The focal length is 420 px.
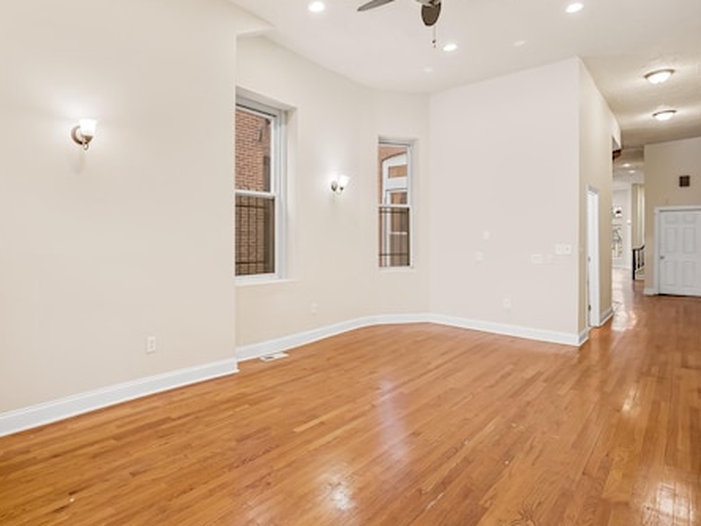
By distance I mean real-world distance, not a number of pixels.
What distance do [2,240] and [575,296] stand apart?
5.84 meters

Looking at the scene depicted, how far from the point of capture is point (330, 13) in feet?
13.3

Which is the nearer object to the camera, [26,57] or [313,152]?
[26,57]

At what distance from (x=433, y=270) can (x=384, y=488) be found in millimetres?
4716

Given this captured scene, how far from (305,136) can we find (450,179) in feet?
8.15

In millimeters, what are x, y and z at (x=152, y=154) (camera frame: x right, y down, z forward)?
(-1665, -914, 3278)

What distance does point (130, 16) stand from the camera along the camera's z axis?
3.09 metres

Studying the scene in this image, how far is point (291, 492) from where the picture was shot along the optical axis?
7.12 ft

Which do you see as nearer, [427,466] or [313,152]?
[427,466]

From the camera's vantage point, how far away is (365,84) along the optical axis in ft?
19.9

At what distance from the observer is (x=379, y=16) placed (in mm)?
4135

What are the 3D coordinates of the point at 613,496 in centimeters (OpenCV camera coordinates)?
(132, 119, 233)

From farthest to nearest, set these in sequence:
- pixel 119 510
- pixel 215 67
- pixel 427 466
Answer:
pixel 215 67 → pixel 427 466 → pixel 119 510

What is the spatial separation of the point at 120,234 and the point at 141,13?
5.98 feet

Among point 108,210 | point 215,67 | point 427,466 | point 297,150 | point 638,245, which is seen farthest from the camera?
point 638,245

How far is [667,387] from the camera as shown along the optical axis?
13.3ft

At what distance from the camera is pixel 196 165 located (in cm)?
362

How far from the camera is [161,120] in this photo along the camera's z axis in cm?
333

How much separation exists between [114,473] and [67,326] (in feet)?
3.86

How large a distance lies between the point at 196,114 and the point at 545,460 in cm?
371

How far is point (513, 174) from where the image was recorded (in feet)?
19.2

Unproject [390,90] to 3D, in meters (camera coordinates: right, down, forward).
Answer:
(0.58, -2.65, 6.37)

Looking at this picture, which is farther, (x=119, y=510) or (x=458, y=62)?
(x=458, y=62)
